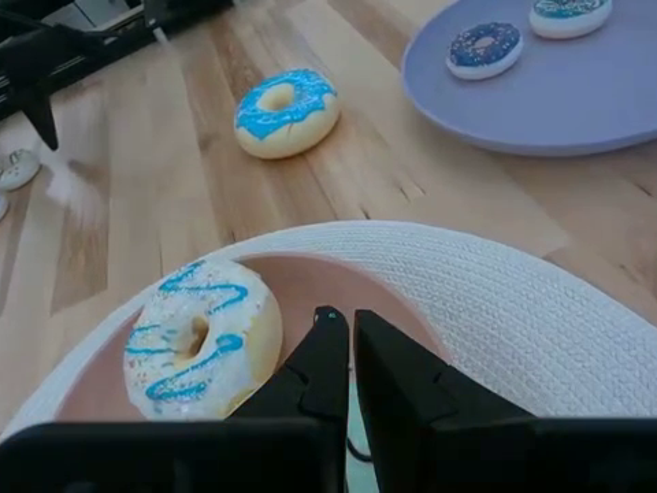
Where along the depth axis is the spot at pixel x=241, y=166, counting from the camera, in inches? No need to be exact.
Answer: 14 inches, roughly.
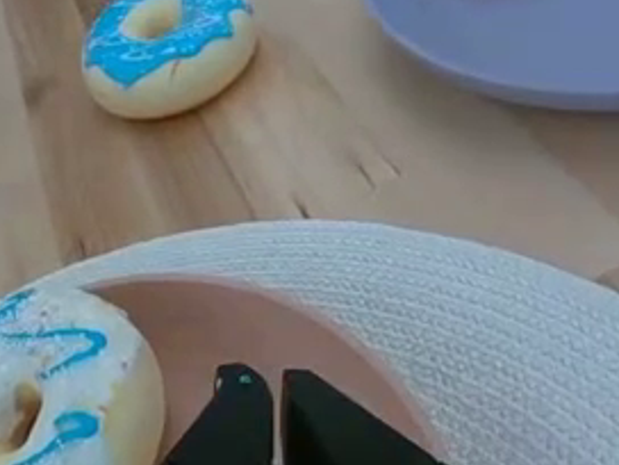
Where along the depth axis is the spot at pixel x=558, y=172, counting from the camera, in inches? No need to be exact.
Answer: 11 inches, roughly.
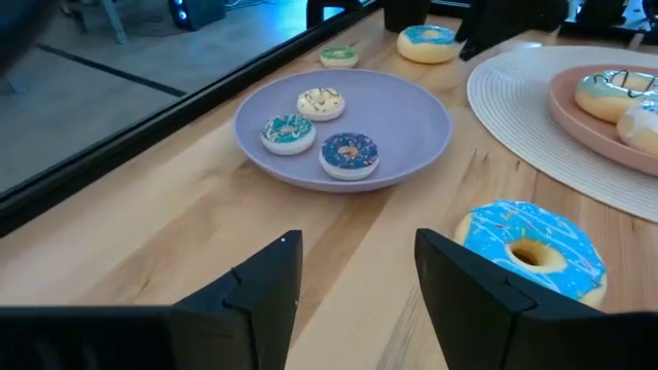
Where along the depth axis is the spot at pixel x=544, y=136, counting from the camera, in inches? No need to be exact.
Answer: 12 inches, roughly.
